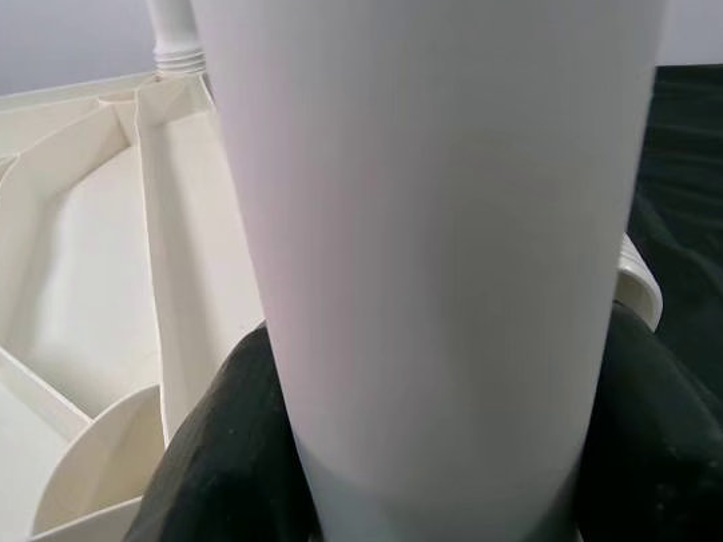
### Judging by depth only, is the surface at <80, 150> nearer to the viewer than the surface at <203, 321>?
A: No B: Yes
A

### please estimate depth for the surface at <636, 370>
A: 10.3 cm B: 6.0 cm C: 17.9 cm
B

### What's the distance to the surface at <30, 283> from the camera position?
A: 32.3 cm B: 22.6 cm C: 15.8 cm
B

### How far away does the surface at <551, 32> sit from the point where this was shot?
A: 4.6 cm B: 9.3 cm C: 18.8 cm
A

